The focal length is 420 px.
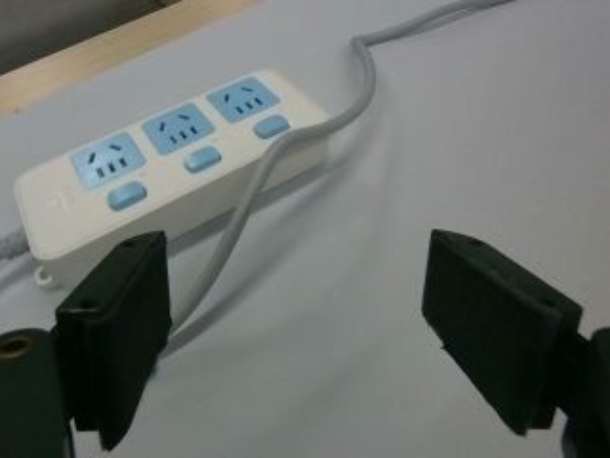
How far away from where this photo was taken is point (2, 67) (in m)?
1.46

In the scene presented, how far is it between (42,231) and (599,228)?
0.29m

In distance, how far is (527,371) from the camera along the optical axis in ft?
0.24

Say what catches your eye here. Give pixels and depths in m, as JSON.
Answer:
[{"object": "power strip", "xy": [164, 172], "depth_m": 0.204}, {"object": "bare white tabletop", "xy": [481, 151], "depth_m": 0.262}]

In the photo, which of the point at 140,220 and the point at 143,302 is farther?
the point at 140,220

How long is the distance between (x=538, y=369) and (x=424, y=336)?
0.407 ft

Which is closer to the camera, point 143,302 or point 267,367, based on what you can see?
point 143,302

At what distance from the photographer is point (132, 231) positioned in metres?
0.19

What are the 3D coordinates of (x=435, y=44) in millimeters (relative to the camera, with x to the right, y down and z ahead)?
(101, -144, 333)

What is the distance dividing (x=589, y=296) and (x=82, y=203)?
250 mm

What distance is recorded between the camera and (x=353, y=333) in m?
0.19

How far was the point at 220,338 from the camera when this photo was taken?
7.50 inches

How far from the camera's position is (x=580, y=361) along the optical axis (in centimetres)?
7.2

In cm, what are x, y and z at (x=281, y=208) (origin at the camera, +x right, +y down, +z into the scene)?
(-1.4, -1.1, 23.4)

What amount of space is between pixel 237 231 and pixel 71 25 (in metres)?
1.92

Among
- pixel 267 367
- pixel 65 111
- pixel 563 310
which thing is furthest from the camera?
pixel 65 111

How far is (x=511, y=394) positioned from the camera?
0.256 ft

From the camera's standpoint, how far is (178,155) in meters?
0.21
